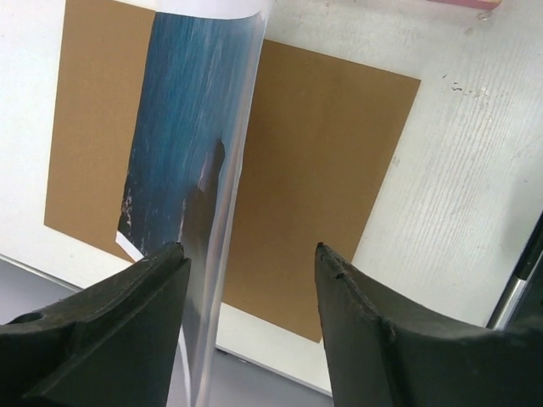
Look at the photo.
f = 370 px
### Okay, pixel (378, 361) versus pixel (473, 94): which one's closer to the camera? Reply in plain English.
Pixel (378, 361) is closer.

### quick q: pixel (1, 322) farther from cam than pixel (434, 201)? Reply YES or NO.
YES

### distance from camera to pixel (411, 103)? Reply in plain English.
That's 13.8in.

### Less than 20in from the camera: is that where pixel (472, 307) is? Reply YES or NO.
YES

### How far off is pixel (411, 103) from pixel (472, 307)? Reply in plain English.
Just about 8.6in.

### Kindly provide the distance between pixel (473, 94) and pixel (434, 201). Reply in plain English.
Estimated: 4.1in.

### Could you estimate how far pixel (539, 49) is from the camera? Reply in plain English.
It's about 12.5in away.

